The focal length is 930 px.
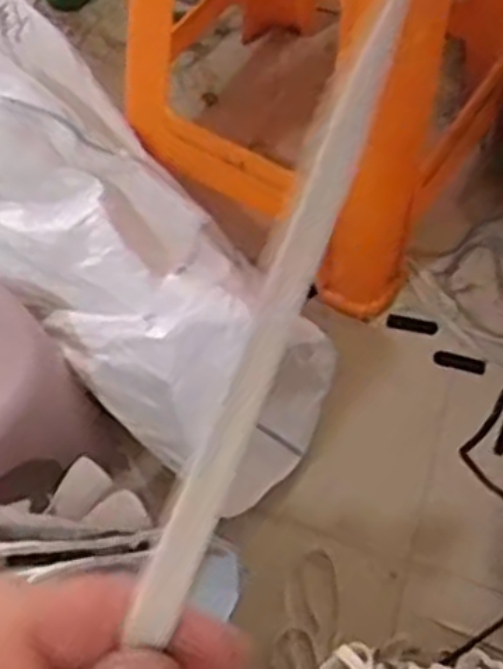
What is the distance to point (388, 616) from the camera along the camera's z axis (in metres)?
0.923

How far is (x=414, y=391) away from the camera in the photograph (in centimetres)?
105.7

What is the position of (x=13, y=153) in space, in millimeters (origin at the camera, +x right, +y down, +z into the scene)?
(-258, -197, 992)

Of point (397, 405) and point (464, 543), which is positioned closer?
point (464, 543)

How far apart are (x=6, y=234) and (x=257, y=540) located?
1.310 ft

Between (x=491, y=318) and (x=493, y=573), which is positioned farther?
(x=491, y=318)

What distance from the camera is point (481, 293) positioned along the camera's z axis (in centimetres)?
112.3

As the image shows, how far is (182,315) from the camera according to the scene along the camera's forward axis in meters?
0.839

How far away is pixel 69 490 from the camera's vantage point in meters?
0.788

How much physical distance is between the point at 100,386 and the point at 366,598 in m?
0.330

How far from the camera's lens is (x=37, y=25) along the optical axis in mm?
1089

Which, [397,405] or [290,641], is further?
[397,405]

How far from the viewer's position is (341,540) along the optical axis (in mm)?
953

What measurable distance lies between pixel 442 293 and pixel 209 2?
1.848ft

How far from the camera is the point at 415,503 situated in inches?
38.92

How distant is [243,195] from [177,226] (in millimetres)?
86

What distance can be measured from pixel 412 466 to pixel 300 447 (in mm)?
125

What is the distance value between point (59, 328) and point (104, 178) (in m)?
0.200

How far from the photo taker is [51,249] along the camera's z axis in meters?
0.944

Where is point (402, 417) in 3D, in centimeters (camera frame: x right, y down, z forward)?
(16.5, 9.0, 103.9)

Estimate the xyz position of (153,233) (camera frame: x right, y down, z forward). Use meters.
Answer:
(-0.107, -0.111, 1.004)
